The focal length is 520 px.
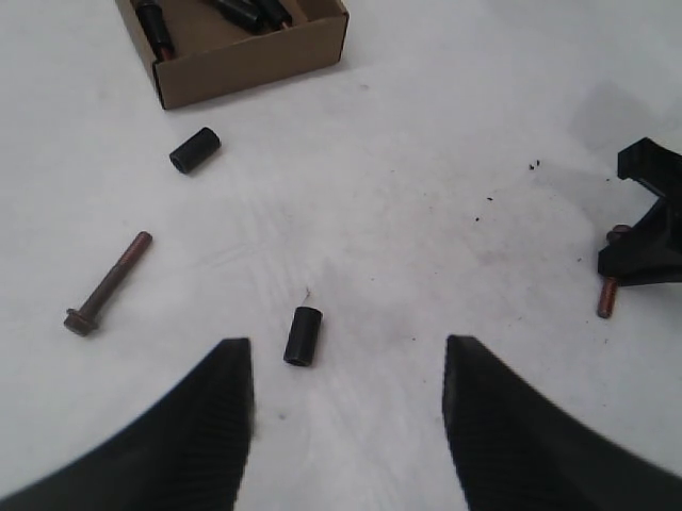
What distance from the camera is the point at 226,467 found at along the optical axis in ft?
0.319

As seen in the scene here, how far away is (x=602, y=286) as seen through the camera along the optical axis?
1.248 feet

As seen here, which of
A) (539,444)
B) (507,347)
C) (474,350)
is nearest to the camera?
(539,444)

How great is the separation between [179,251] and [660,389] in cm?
33.0

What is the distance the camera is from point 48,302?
320 mm

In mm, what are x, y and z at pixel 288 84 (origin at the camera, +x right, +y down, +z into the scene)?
(-42, -118, 419)

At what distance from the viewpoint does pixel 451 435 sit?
112mm

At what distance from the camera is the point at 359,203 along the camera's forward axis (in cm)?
38.1

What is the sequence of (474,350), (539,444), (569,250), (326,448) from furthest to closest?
(569,250)
(326,448)
(474,350)
(539,444)

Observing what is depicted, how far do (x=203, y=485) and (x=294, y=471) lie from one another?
235 mm

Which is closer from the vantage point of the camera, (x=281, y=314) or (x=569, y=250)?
(x=281, y=314)

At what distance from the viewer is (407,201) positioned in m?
0.388

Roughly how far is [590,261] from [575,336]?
6.2 centimetres

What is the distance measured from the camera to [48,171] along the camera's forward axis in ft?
1.171

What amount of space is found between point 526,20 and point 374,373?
36.3 cm

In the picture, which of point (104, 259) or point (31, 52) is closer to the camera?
point (104, 259)

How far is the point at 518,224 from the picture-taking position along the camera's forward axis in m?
0.394

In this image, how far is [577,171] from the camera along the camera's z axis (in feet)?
1.391

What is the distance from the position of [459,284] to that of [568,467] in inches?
11.87

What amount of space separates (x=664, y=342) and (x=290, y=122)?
1.017 ft

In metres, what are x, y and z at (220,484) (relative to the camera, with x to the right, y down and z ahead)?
(-0.021, 0.044, 0.093)

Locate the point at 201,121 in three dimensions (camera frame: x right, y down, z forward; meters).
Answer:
(-0.104, -0.083, 0.392)

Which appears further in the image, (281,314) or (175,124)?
(175,124)
